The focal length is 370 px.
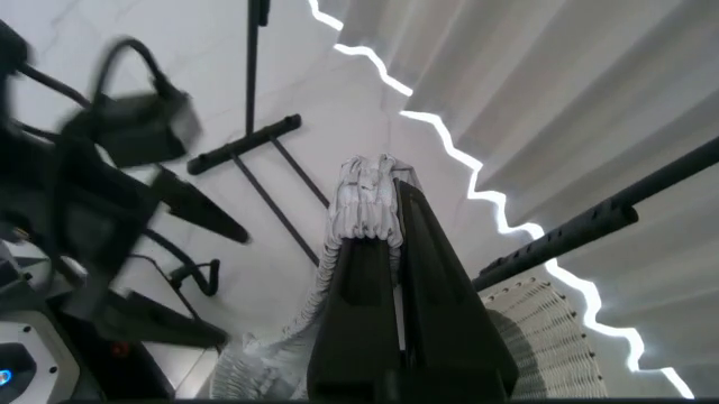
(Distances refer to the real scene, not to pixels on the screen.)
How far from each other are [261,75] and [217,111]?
0.23 meters

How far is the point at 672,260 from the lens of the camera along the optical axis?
1010mm

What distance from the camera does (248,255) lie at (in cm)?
101.7

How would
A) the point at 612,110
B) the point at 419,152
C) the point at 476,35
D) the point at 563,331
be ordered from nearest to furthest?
the point at 563,331
the point at 612,110
the point at 476,35
the point at 419,152

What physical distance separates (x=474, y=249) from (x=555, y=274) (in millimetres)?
313

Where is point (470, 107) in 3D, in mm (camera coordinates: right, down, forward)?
(392, -331, 1256)

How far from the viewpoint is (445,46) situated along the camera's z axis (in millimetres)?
1202

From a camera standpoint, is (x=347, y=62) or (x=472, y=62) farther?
(x=347, y=62)

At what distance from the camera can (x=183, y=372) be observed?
2.109 feet

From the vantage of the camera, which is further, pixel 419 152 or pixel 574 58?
pixel 419 152

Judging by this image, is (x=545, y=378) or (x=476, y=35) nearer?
(x=545, y=378)

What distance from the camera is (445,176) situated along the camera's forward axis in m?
1.34

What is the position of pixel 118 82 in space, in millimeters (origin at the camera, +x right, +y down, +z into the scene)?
(-785, -394, 1177)

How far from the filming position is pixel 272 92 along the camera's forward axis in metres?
1.31

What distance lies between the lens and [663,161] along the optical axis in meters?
0.90

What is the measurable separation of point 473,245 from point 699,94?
69.3 centimetres

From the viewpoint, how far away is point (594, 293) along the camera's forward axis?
123.7cm

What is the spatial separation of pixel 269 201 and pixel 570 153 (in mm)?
912

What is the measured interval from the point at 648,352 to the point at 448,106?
105.7 centimetres

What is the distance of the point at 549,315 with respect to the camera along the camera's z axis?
0.73 m

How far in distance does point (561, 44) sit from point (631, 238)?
1.966 feet

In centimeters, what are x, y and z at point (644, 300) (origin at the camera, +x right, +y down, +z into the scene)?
(88.5, 30.3, 110.2)

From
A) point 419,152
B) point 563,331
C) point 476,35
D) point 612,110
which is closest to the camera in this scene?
point 563,331
